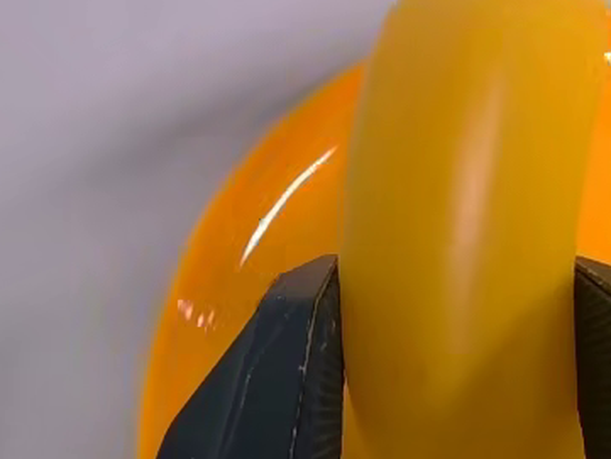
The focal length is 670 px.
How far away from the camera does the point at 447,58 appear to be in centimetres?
8.7

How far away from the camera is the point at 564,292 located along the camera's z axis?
0.09 m

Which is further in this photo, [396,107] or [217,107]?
[217,107]

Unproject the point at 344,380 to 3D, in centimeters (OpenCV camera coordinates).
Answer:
(0.6, 2.1, 9.3)

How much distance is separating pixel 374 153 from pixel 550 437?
0.05 metres

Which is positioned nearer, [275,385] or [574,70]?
[275,385]

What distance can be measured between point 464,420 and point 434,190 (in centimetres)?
3.0

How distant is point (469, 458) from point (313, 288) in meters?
0.03

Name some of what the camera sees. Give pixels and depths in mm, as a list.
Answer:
- banana (478, 253): 83 mm

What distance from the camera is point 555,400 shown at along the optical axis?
0.09 metres

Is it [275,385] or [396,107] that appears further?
[396,107]

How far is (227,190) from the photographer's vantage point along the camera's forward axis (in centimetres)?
16.5

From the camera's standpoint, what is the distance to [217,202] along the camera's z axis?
16.5cm

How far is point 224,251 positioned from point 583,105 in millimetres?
96

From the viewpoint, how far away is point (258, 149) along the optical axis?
167mm

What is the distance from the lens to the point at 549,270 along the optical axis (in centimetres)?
8.5

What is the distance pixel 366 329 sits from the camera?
0.286 ft

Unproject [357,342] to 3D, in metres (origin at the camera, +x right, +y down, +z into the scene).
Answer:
(0.007, 0.015, 0.089)
